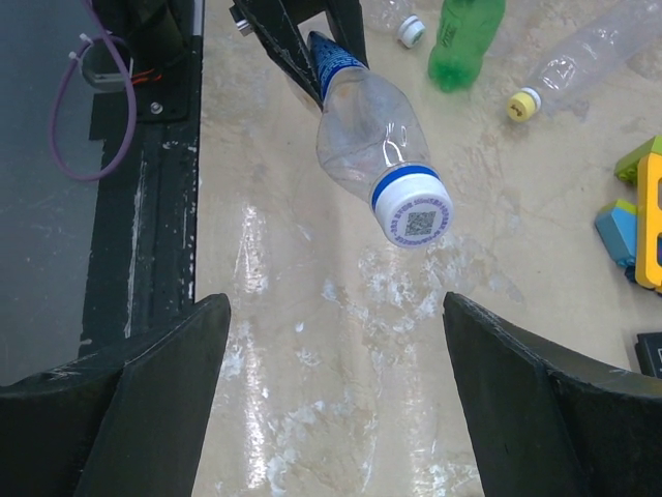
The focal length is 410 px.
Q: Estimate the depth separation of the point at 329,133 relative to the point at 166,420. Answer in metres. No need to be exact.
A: 0.10 m farther.
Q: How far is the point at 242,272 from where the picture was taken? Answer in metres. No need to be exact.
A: About 0.43 m from the camera.
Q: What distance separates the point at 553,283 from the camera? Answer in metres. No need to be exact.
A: It's roughly 0.42 m from the lens.
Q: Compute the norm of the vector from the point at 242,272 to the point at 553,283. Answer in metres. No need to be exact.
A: It comes to 0.32 m.
